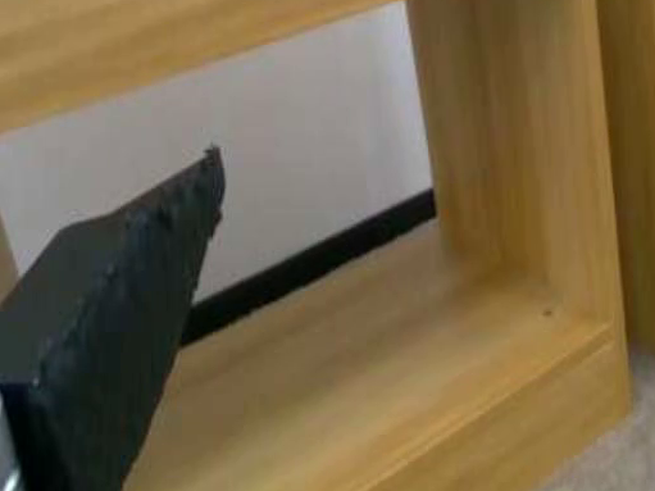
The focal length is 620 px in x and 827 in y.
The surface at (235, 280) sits 1.12 meters from the camera.
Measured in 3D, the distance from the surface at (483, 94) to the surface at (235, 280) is 0.55 meters.
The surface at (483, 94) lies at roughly 0.73 meters from the camera.
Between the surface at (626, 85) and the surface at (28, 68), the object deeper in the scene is the surface at (626, 85).
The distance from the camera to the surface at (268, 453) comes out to 0.64 meters.
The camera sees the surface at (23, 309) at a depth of 0.08 meters.
